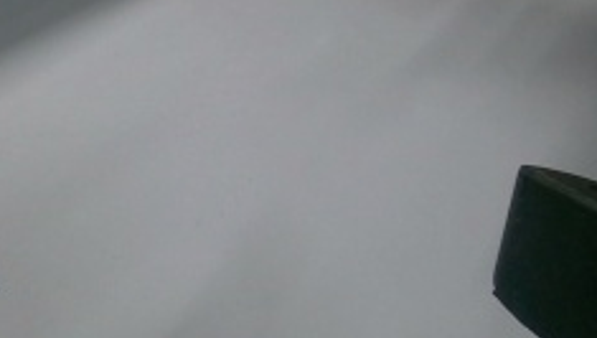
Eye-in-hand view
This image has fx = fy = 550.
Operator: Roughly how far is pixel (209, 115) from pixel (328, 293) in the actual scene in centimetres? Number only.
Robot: 8.5
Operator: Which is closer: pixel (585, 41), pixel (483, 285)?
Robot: pixel (483, 285)
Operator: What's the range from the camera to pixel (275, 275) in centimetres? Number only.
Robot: 18.0
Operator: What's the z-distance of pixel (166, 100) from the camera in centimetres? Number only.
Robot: 21.7
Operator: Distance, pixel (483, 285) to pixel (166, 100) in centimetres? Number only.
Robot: 13.5
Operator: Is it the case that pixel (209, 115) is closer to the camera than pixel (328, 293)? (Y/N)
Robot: N
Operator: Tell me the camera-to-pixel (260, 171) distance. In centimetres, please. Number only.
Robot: 20.6
